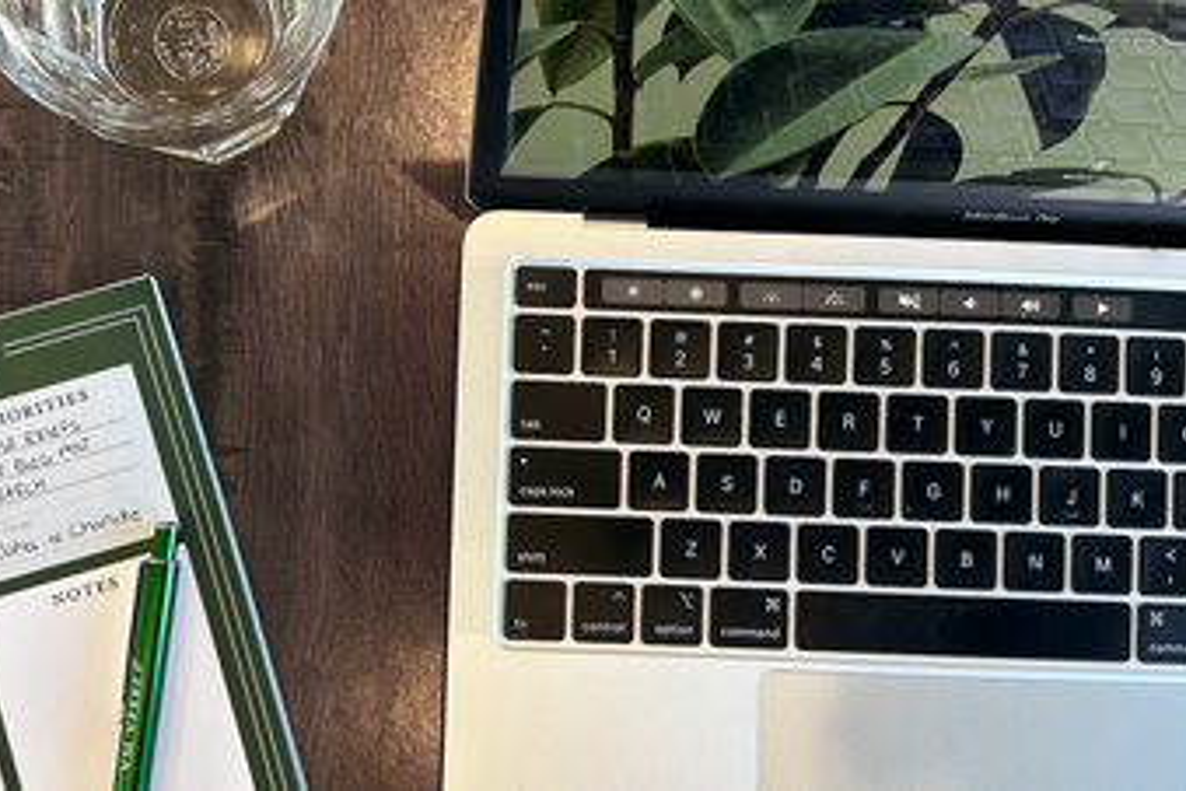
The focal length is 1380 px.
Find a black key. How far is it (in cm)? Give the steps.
Position in the image: (963, 628)
Edges: (799, 621), (1131, 635)
Apparent size = √((1131 − 799)² + (635 − 621)²) = 332 px
Actual size ≈ 9.2 cm
Depth = focal length × actual size ÷ apparent size = 1380 × 9.2 ÷ 332 = 38.2 cm
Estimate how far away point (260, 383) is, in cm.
40.6
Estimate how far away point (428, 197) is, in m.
0.410
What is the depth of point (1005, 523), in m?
0.383
